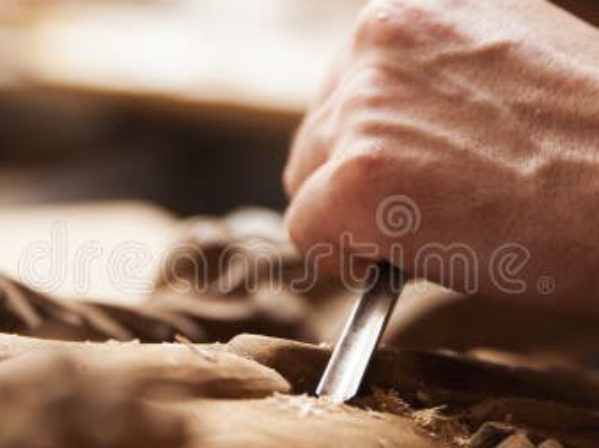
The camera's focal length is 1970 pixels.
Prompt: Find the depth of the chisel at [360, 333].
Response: 51.9cm

